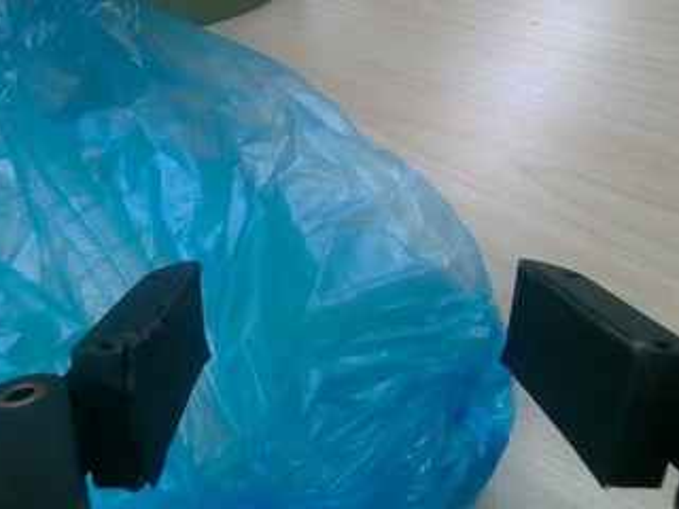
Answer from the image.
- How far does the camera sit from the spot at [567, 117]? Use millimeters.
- Looks like 221 mm.
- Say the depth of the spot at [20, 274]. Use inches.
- I'd estimate 7 in.
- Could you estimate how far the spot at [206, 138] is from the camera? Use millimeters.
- Around 201 mm.
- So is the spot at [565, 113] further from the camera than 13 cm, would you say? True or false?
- true
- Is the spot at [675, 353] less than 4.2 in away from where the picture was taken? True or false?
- true
